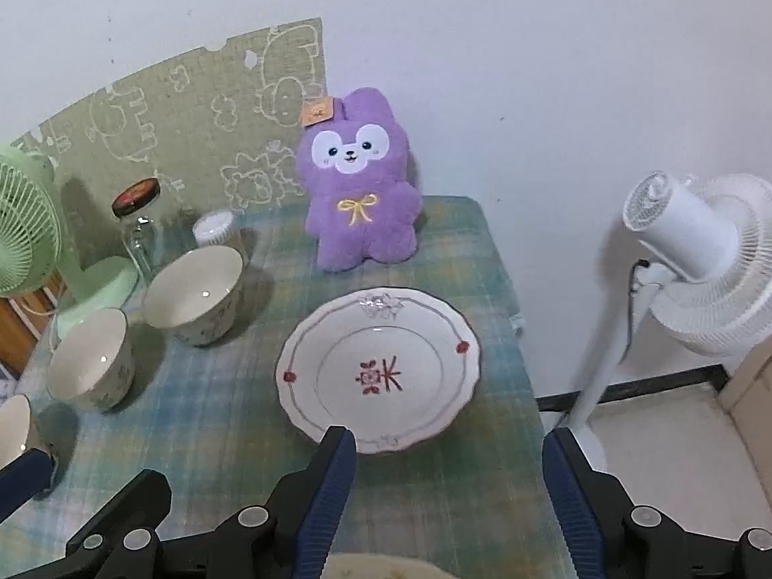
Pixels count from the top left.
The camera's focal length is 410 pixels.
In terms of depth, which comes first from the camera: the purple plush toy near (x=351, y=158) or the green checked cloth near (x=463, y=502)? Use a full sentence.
Of the two, the purple plush toy near (x=351, y=158) and the green checked cloth near (x=463, y=502), the one nearest the camera is the green checked cloth.
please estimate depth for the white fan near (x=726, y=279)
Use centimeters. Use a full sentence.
Along the camera's viewing axis, the white fan near (x=726, y=279) is 46.2 centimeters out.
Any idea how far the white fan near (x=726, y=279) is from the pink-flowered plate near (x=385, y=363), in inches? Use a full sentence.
Measured point to point, the white fan near (x=726, y=279) and the pink-flowered plate near (x=385, y=363) are 17.9 inches apart.
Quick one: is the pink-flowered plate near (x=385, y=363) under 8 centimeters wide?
no
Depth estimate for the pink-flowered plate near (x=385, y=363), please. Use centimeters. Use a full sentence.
The camera sees the pink-flowered plate near (x=385, y=363) at a depth of 37.1 centimeters.
